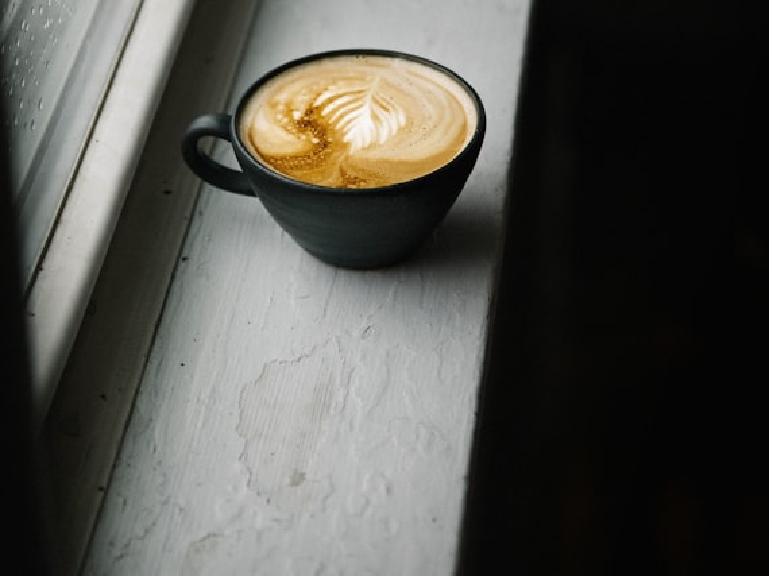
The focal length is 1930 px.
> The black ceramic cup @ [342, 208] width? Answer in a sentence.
The breadth of the black ceramic cup @ [342, 208] is about 106 mm.
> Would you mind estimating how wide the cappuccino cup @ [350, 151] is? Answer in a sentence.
The cappuccino cup @ [350, 151] has a width of 86 mm.
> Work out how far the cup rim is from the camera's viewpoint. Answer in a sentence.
From where the picture was taken, the cup rim is about 734 mm away.
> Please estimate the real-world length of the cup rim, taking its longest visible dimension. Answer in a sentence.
A ruler laid along the cup rim would read about 101 mm.
